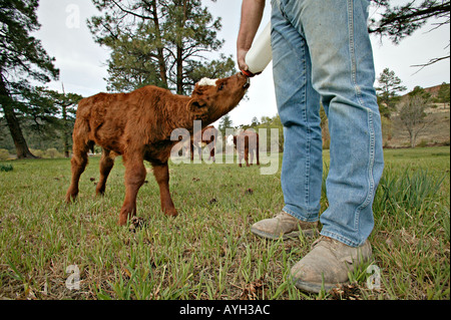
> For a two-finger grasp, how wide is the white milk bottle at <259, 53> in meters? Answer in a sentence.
I'd estimate 0.101 metres.
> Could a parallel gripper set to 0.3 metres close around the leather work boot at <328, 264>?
yes
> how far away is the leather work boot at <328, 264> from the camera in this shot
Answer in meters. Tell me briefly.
0.692 metres from the camera.
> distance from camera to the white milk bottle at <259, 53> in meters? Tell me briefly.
Close to 1.116 metres.
